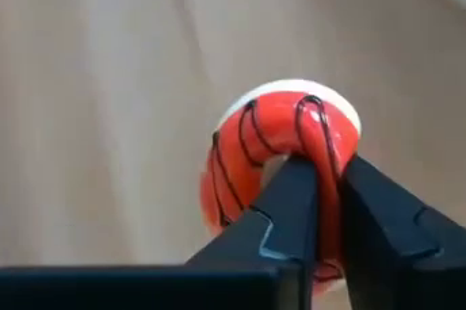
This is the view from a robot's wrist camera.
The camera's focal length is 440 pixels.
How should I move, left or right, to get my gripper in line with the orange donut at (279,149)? left
